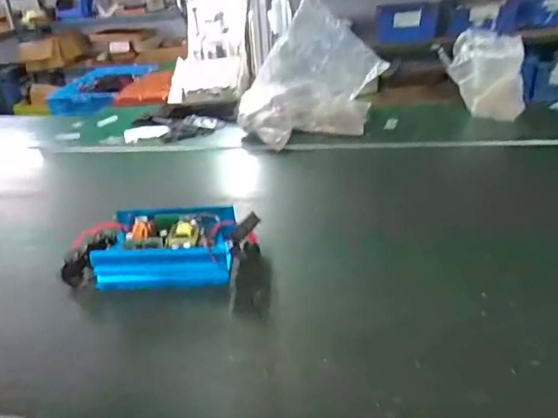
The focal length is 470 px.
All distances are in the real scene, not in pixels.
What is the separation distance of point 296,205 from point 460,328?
1.678 ft

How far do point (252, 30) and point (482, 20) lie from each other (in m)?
1.479

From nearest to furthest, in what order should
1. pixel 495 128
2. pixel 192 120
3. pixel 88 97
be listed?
1. pixel 495 128
2. pixel 192 120
3. pixel 88 97

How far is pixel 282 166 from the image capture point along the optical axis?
126.6cm

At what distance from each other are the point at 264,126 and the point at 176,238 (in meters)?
0.472

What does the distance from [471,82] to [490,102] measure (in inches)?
3.27

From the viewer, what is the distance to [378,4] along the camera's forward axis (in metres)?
2.476

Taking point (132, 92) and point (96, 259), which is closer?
point (96, 259)

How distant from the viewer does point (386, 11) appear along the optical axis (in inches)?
94.07

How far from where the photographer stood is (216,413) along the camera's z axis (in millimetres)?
763

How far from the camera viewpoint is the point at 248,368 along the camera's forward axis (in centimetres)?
75.0

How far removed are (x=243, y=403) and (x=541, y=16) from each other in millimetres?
2308

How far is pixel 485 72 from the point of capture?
44.26 inches

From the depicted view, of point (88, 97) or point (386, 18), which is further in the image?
point (386, 18)

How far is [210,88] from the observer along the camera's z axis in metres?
1.352

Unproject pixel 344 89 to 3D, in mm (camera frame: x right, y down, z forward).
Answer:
(159, -298, 1178)

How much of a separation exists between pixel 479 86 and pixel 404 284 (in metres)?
0.536

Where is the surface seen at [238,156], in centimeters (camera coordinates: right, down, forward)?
(-14.9, -18.8, 168.6)

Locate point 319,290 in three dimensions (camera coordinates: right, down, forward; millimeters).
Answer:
(111, 227, 1339)

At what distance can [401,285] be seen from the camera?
49.85 inches

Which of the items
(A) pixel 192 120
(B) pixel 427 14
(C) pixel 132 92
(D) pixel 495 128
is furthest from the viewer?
(B) pixel 427 14

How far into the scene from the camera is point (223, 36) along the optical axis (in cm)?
151.2

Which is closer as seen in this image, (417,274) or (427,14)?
(417,274)
